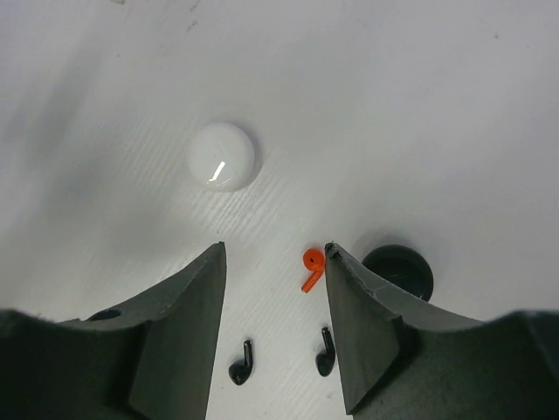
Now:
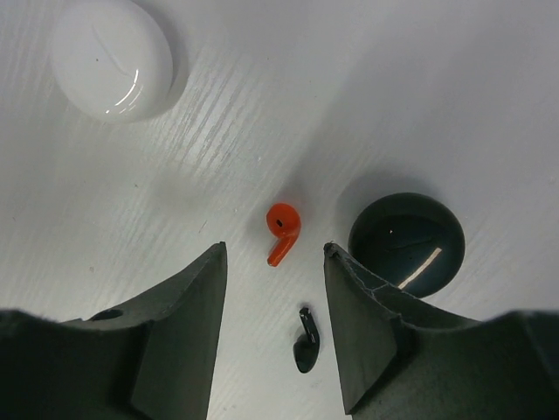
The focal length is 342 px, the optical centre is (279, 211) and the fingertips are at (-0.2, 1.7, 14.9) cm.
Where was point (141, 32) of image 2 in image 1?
[241, 142]
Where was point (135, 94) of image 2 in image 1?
[232, 175]
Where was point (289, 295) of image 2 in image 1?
[315, 316]
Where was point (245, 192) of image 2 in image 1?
[290, 240]
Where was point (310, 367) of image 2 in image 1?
[328, 371]
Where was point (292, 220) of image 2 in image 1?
[320, 259]
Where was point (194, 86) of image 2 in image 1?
[264, 173]
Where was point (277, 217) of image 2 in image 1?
[310, 257]
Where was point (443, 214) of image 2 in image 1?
[419, 260]
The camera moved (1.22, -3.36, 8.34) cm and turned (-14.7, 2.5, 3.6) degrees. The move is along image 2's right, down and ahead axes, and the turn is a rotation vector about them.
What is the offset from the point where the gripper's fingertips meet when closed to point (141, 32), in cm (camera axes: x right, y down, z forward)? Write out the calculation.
In image 1: (241, 142)
Lens distortion: small
Without the rotation = (241, 142) rotated by (14.7, -2.5, -3.6) degrees = (214, 46)
Parallax in x = 214 − 141 = 73 px
Pixels from centre = 214 − 279 = -65 px
Depth = (focal length × move right − pixels from centre × move ahead) / parallax = (342 × 1.22 − (-65) × 8.34) / 73 = (417.24 − (-542.1)) / 73 = 959.34 / 73 = 13.1 cm
Right of the camera = (x − centre x) × depth / focal length = (141 − 279) × 13.1 / 342 = -5.3 cm
Down from the camera = (y − centre y) × depth / focal length = (32 − 211) × 13.1 / 342 = -6.9 cm
Offset = (right, down, depth) − fingertips = (-5.3, -6.9, 13.1) − (-0.2, 1.7, 14.9) = (-5.1, -8.6, -1.8) cm
Would the fingertips close on that exact spot? no
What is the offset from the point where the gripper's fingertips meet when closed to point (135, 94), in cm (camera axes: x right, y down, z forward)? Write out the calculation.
In image 1: (232, 175)
Lens distortion: small
Without the rotation = (232, 175) rotated by (14.7, -2.5, -3.6) degrees = (208, 85)
Parallax in x = 208 − 135 = 73 px
Pixels from centre = 208 − 279 = -71 px
Depth = (focal length × move right − pixels from centre × move ahead) / parallax = (342 × 1.22 − (-71) × 8.34) / 73 = (417.24 − (-592.14)) / 73 = 1009.38 / 73 = 13.8 cm
Right of the camera = (x − centre x) × depth / focal length = (135 − 279) × 13.8 / 342 = -5.8 cm
Down from the camera = (y − centre y) × depth / focal length = (94 − 211) × 13.8 / 342 = -4.7 cm
Offset = (right, down, depth) − fingertips = (-5.8, -4.7, 13.8) − (-0.2, 1.7, 14.9) = (-5.6, -6.4, -1.1) cm
Would the fingertips close on that exact spot? no
